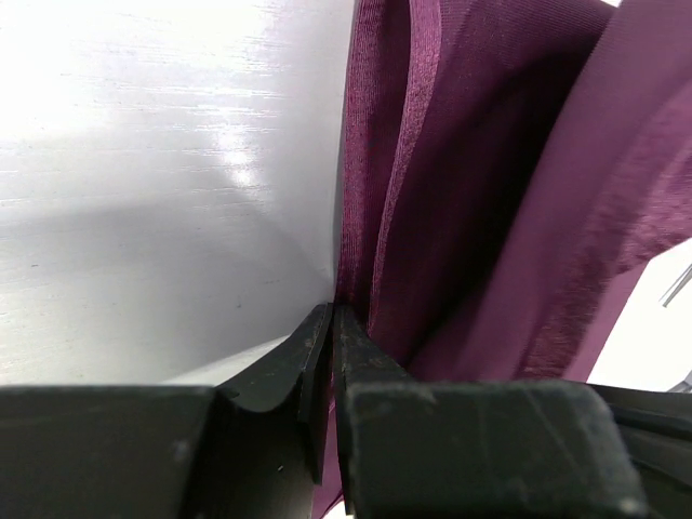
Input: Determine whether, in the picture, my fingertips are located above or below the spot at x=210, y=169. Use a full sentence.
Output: The fingertips appear below the spot at x=210, y=169 in the picture.
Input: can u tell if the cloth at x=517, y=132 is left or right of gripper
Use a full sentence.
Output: The cloth at x=517, y=132 lies to the gripper's right.
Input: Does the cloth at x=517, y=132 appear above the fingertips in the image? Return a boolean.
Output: True.
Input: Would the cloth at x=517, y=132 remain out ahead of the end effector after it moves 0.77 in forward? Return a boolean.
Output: true
